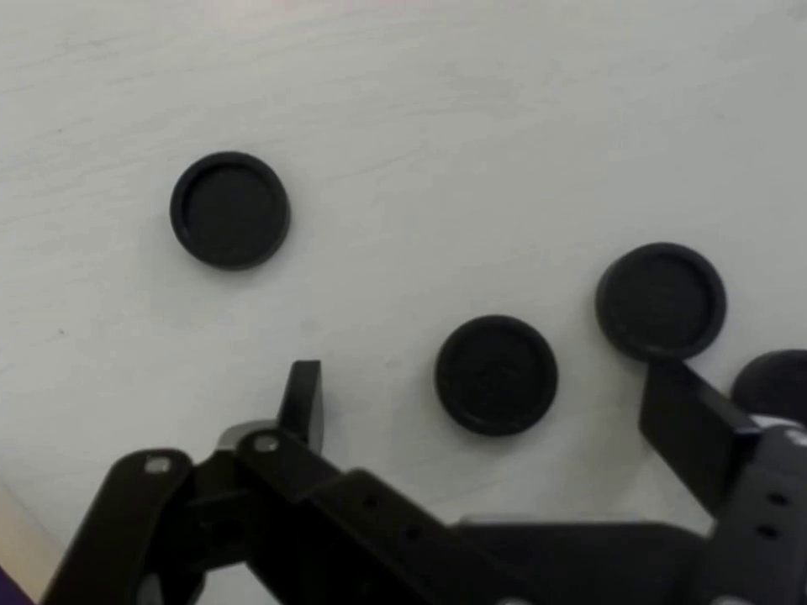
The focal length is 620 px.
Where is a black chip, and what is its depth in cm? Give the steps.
Location: (229, 212)
Edges: (170, 210), (289, 210)
Apparent size = 289 - 170 = 119 px
Real size ≈ 3.1 cm
Depth = focal length * real size / apparent size = 620 * 3.1 / 119 = 16.2 cm
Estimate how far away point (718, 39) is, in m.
0.166
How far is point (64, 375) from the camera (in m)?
0.166
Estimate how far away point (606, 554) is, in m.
0.090
